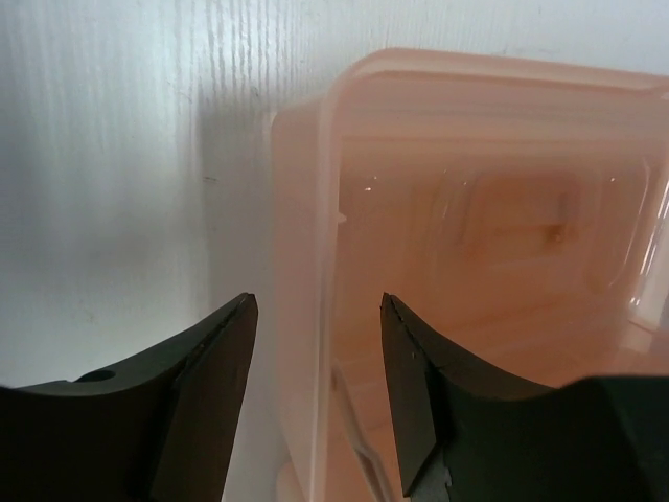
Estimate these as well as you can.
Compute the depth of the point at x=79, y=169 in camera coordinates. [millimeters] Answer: 182
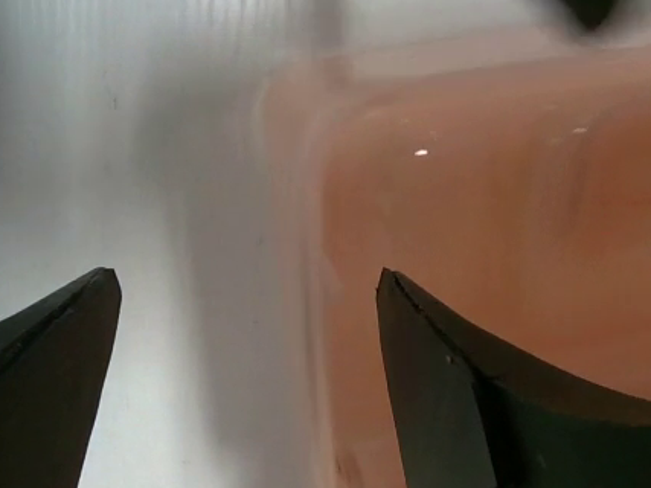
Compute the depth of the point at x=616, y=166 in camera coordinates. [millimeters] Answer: 280
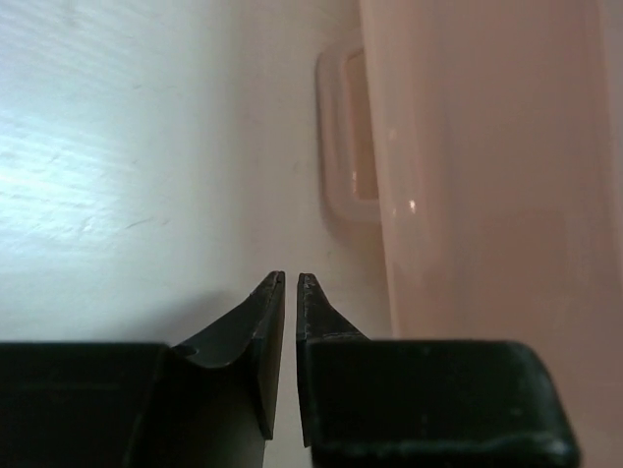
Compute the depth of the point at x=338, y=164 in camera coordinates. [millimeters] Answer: 234
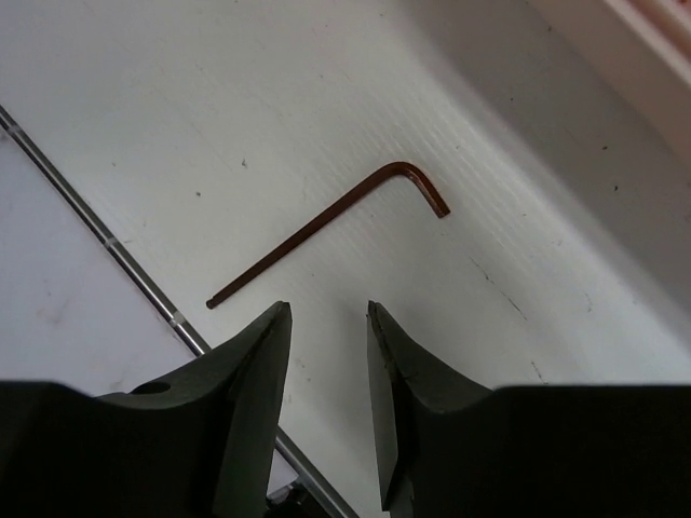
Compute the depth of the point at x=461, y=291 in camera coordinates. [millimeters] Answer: 199
